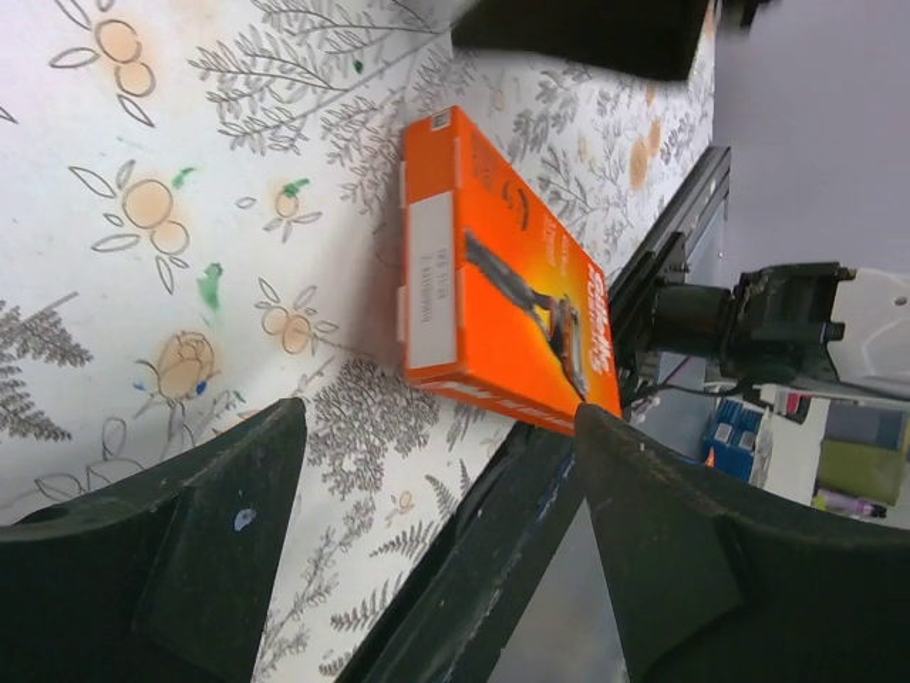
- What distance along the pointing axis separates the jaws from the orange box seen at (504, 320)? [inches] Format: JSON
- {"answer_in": 2.1}
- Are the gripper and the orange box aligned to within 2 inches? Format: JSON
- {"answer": true}
